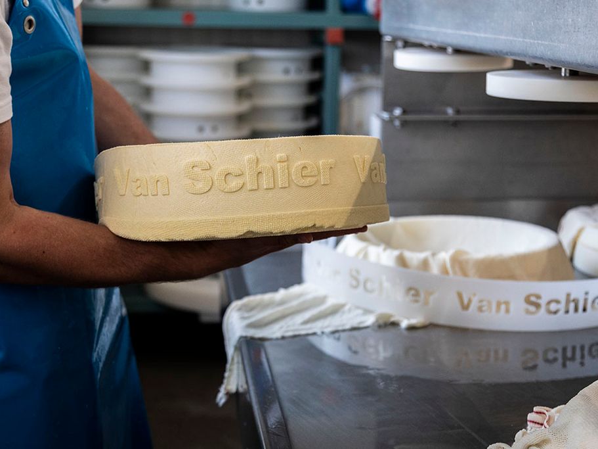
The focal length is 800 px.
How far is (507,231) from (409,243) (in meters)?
0.19

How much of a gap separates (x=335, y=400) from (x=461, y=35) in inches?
20.4

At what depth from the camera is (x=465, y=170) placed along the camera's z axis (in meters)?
1.88

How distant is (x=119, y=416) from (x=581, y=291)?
749 mm

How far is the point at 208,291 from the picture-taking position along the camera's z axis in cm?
286

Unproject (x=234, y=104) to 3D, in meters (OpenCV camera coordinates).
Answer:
(-0.22, -0.40, 2.64)

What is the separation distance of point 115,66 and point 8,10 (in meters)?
1.88

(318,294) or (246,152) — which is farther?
(318,294)

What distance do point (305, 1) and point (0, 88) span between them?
86.2 inches

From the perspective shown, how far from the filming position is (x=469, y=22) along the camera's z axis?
1048 mm

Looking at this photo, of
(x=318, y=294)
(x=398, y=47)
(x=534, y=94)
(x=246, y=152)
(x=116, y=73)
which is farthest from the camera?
(x=116, y=73)

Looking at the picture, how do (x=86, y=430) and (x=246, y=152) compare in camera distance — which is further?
(x=86, y=430)

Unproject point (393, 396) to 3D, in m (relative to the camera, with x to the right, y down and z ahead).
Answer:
(0.12, 0.23, 1.05)

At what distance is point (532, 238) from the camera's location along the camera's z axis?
1472 mm

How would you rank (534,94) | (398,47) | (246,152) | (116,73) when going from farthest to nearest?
1. (116,73)
2. (398,47)
3. (534,94)
4. (246,152)

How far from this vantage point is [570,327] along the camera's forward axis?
1.30 metres

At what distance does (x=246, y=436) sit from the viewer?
3.89 feet

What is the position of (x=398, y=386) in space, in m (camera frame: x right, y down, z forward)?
(0.14, 0.22, 1.09)

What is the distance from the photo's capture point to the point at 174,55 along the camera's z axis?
2509 millimetres

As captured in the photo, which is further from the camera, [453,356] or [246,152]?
[453,356]

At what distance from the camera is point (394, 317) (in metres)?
1.33

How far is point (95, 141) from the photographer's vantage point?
1.15 metres

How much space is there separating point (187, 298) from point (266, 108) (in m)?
0.74
